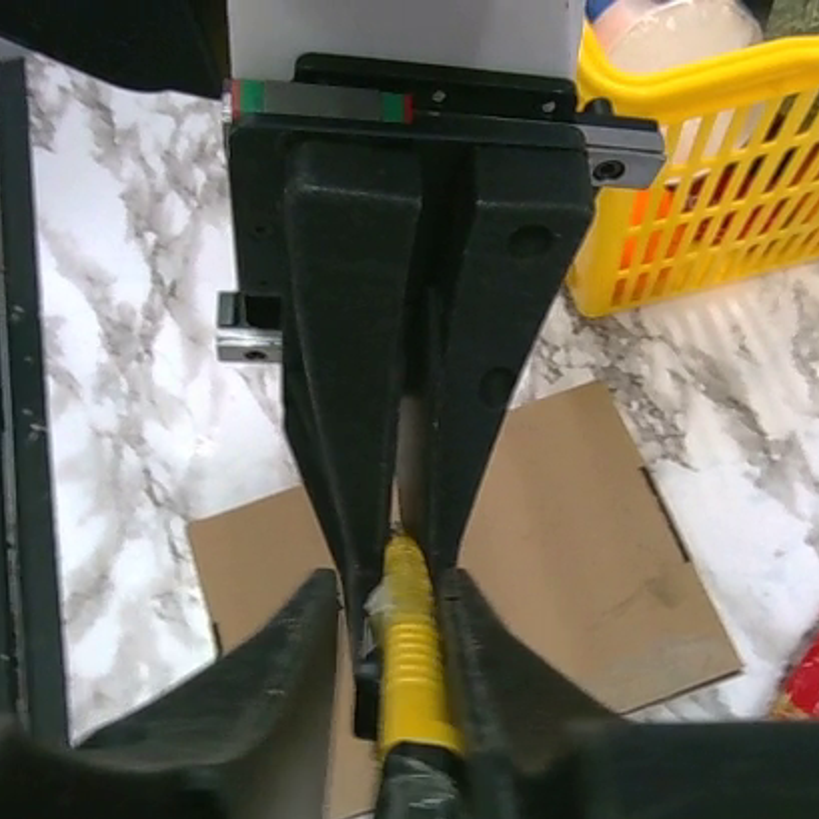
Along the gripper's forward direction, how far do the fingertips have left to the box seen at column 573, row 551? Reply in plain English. Depth-wise, along the approach, the box seen at column 573, row 551 lies in front of the fingers by 17.0 centimetres.
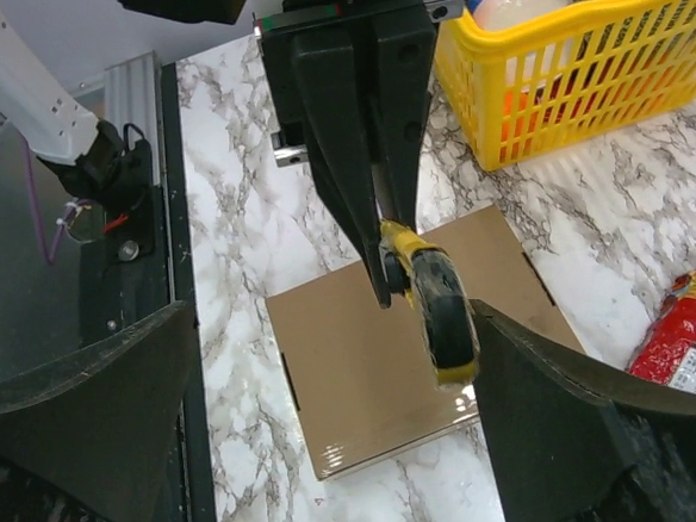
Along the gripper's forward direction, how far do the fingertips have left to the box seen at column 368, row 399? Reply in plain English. Depth-wise, along the approach, the box seen at column 368, row 399 lies in front of the fingers by 9.0 centimetres.
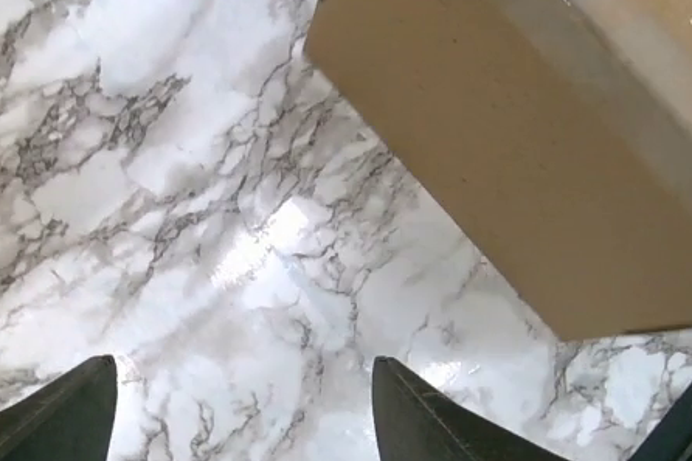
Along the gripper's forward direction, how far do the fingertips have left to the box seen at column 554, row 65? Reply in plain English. Depth-wise, along the approach, the box seen at column 554, row 65 lies in front of the fingers by 14.8 centimetres.
